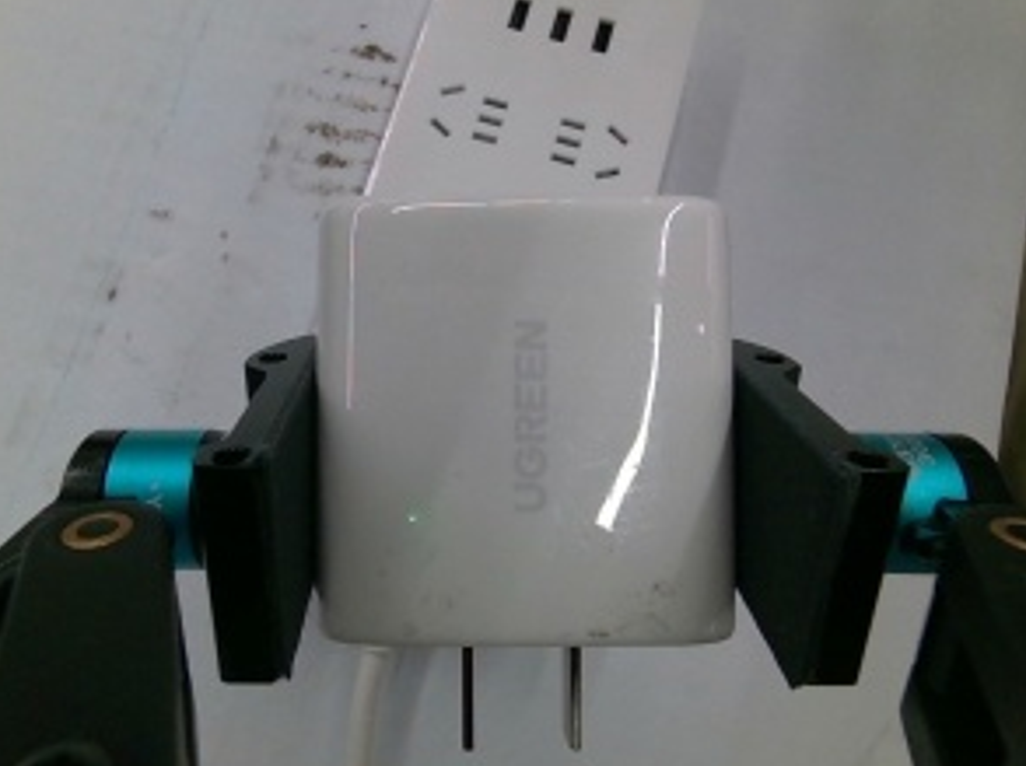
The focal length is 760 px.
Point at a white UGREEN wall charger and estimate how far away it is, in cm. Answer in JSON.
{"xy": [523, 358], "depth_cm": 9.2}
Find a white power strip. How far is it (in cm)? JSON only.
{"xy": [534, 113], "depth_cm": 23.9}
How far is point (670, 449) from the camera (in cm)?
9.1
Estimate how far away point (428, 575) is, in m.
0.092
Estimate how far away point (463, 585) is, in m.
0.092
